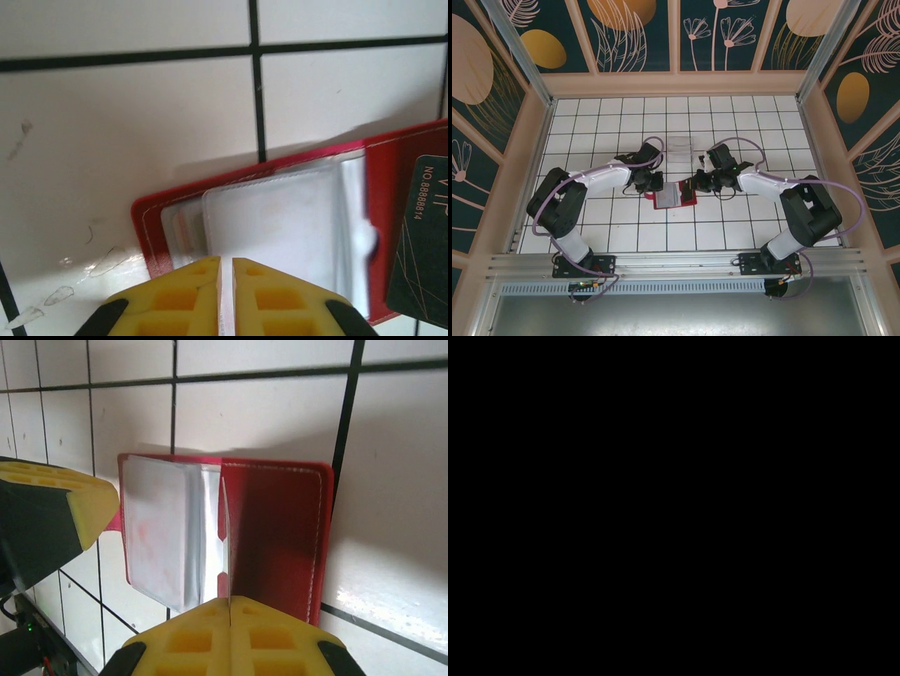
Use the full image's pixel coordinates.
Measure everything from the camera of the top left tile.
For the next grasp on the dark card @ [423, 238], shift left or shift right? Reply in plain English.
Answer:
From the hand's current position, the dark card @ [423, 238] is to the right.
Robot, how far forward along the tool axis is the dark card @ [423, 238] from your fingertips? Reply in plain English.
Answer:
For the fingertips to be even with the dark card @ [423, 238], the arm must advance 0.029 metres.
